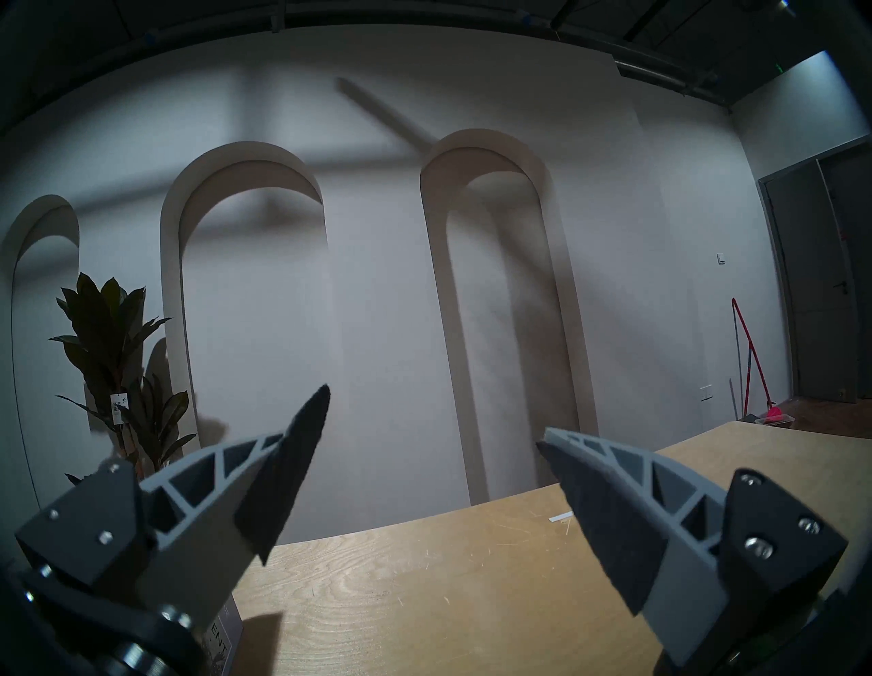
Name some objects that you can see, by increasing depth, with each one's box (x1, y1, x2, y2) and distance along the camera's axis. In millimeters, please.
- green potted plant: [50, 273, 196, 478]; 1123 mm
- white paper strip: [110, 393, 129, 425]; 1173 mm

